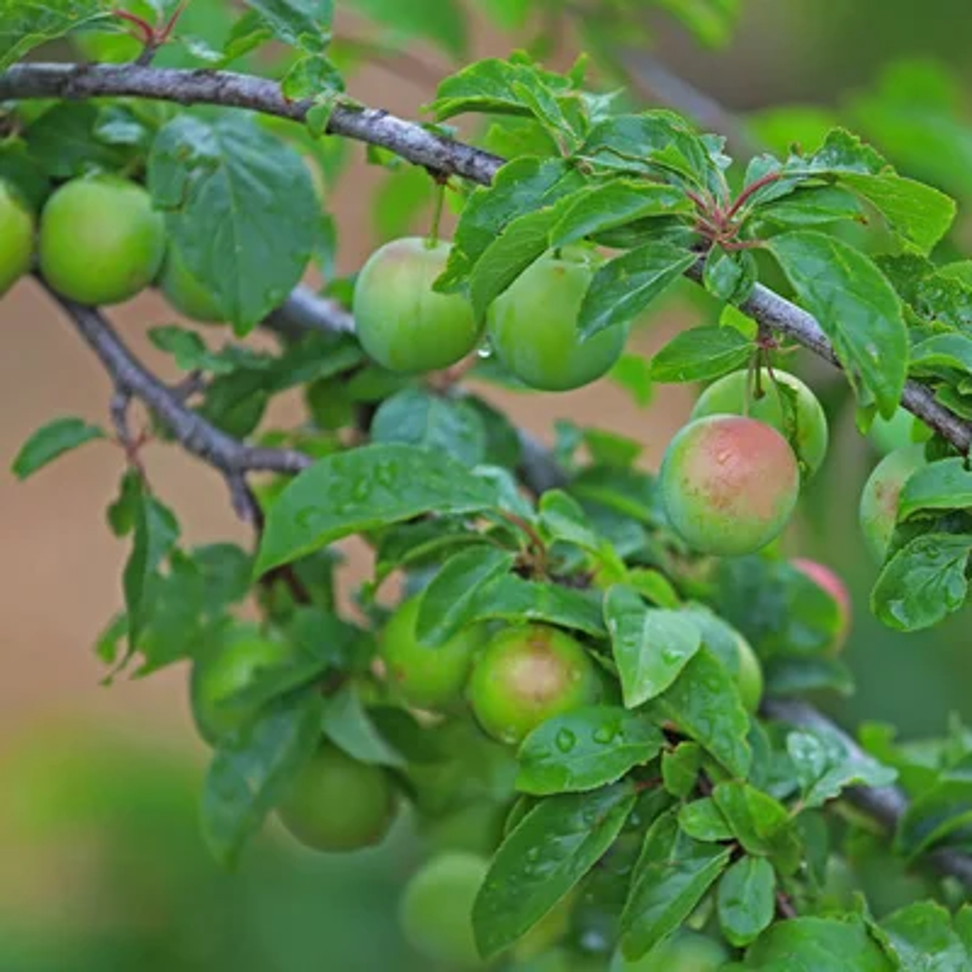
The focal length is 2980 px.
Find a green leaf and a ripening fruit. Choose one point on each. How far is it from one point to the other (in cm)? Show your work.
Green leaf: pixel (365, 499), depth ~ 70.0 cm
Ripening fruit: pixel (727, 484), depth ~ 63.7 cm
Difference across the image ~ 8.5 cm
Depth difference = 70.0 - 63.7 = 6.3 cm
Total distance = sqrt(difference across the image**2 + depth difference**2) = sqrt(8.5**2 + 6.3**2) = 10.6 cm
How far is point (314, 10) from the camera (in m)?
0.703
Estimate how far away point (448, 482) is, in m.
0.708
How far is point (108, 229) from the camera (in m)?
0.748
